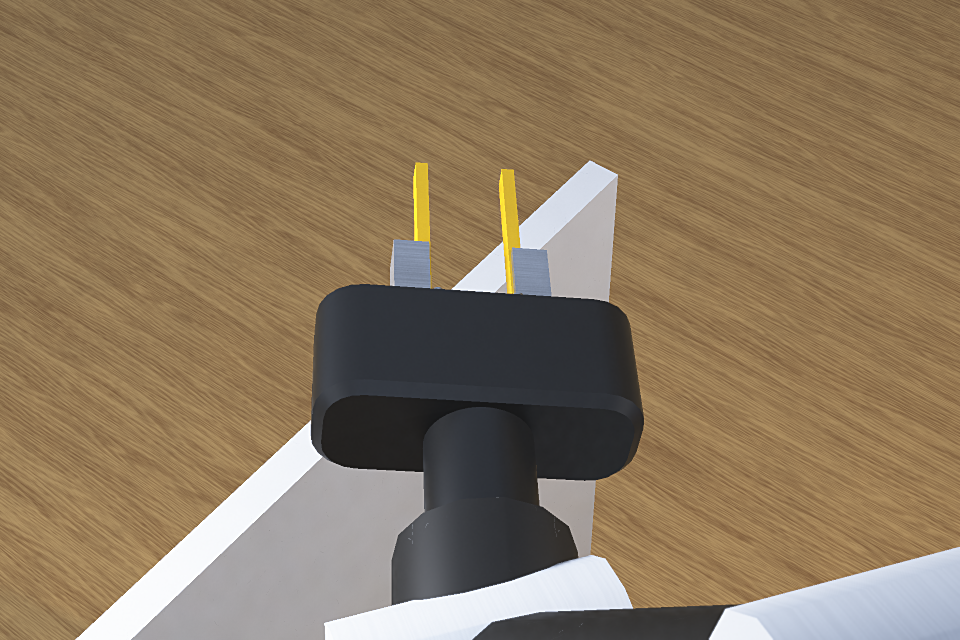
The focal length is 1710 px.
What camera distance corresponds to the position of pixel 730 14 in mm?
2464

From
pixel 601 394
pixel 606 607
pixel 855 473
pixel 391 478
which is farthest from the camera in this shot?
pixel 855 473

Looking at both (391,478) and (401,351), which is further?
(391,478)

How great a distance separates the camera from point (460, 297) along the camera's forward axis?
27.86 inches

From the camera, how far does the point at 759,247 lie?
84.63 inches

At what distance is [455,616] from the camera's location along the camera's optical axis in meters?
0.58

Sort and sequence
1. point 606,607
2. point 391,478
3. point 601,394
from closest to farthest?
point 606,607
point 601,394
point 391,478

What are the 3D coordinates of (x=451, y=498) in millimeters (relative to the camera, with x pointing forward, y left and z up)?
(642, 11, -67)

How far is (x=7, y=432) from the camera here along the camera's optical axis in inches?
77.13

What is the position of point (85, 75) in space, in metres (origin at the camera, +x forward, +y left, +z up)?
(2.383, 0.550, 0.341)

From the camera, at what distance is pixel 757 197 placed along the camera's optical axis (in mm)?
2210

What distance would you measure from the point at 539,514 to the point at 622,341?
11.0 cm

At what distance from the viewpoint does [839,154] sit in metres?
2.26

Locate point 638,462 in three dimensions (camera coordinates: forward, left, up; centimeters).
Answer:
(192.4, -17.8, -16.0)

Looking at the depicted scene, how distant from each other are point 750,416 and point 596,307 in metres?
1.29

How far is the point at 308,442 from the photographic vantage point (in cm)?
85.8

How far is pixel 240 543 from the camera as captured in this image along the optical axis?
2.705 ft

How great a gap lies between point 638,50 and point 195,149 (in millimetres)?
636

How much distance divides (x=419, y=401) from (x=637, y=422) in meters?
0.09

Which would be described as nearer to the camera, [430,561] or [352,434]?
[430,561]

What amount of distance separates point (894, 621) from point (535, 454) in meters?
0.35

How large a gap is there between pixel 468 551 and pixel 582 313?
143mm
